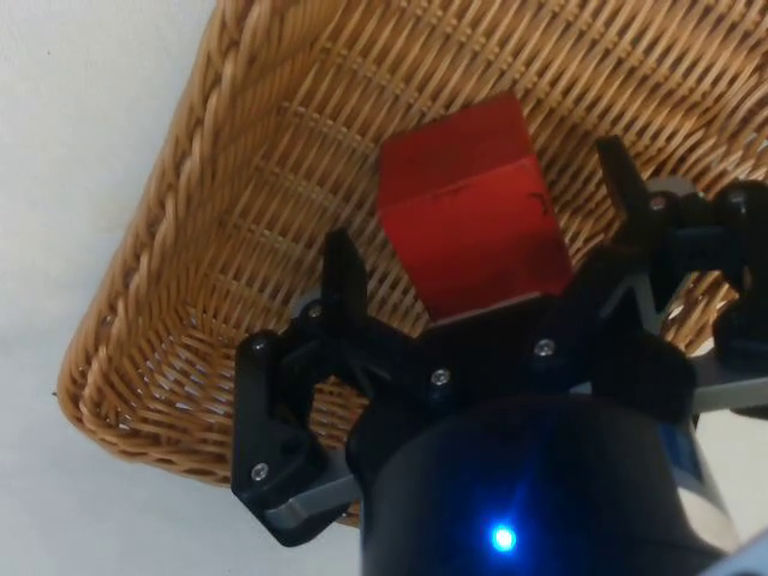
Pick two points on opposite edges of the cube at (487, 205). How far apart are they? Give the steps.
Real size ≈ 4.8 cm
Endpoints: (389, 238), (546, 186)
Size in the image = √((546 − 389)² + (238 − 186)²) = 165 px
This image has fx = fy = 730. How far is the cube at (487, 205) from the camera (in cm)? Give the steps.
Depth = focal length × real size / size in the image = 730 × 4.8 / 165 = 21.2 cm
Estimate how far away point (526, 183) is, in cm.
20.6
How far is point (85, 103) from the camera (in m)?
0.268
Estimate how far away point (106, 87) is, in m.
0.264
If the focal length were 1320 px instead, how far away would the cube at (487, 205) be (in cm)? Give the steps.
Depth = focal length × real size / size in the image = 1320 × 4.8 / 165 = 38.4 cm
